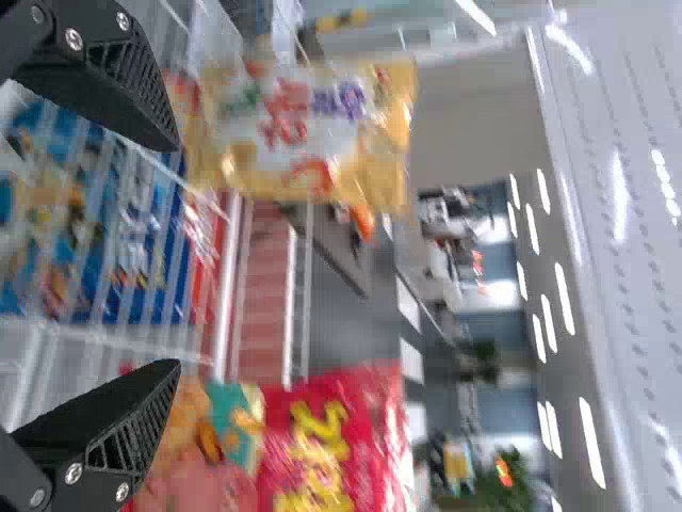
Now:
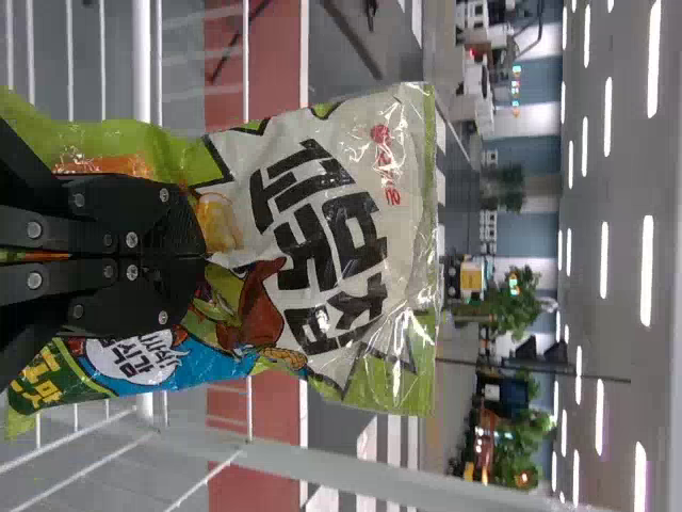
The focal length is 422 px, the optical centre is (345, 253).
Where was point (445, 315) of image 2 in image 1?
[434, 507]
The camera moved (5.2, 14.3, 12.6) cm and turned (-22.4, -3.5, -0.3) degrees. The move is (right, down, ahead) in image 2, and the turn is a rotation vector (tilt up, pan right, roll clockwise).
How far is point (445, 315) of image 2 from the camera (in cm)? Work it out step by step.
Same point in image 1: (434, 507)
Lens distortion: small
Corrected for the turn = (434, 507) rotated by (22.4, 3.5, 0.3) degrees = (447, 319)
Shift in y = 319 - 315 = 4 px, too small to triangulate
Depth ≈ 633.9 cm
